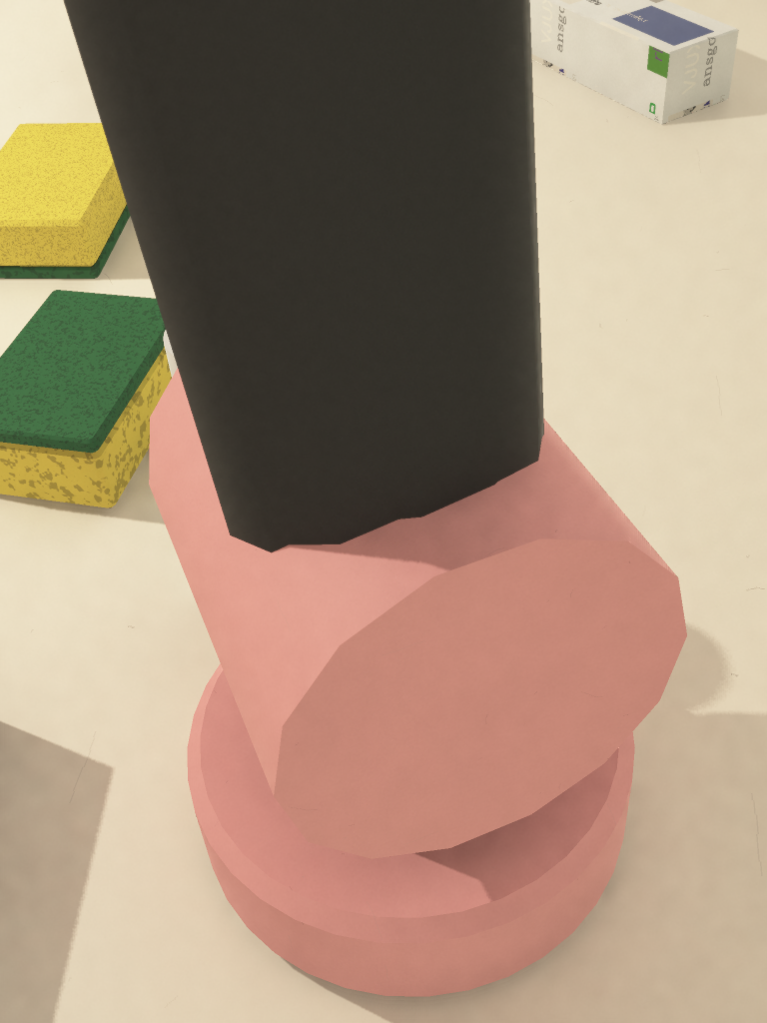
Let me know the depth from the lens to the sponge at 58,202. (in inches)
20.5 inches
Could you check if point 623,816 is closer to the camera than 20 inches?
yes
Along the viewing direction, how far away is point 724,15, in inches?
27.7 inches
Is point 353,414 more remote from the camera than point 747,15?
no
